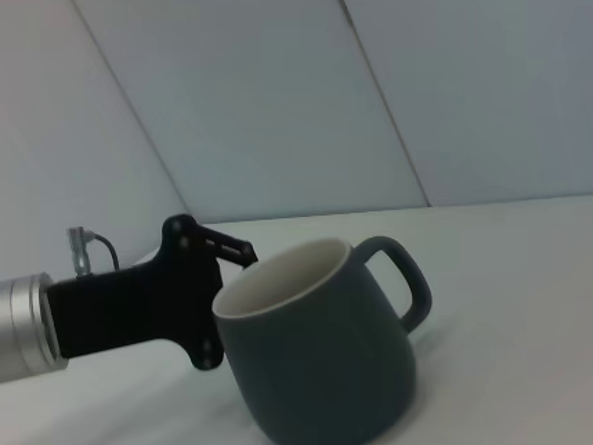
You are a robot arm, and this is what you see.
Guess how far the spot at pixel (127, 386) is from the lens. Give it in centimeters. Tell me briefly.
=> The depth of the spot at pixel (127, 386) is 61.7 cm.
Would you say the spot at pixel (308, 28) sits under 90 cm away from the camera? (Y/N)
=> Y
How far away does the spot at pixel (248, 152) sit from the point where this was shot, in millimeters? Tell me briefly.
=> The spot at pixel (248, 152) sits 812 mm from the camera.
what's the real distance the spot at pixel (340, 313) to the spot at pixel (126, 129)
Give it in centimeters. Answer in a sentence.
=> In the real scene, the spot at pixel (340, 313) and the spot at pixel (126, 129) are separated by 57.7 cm, point to point.
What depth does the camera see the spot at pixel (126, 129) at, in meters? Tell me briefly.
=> The spot at pixel (126, 129) sits 0.926 m from the camera.
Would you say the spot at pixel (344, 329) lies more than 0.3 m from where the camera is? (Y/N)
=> Y
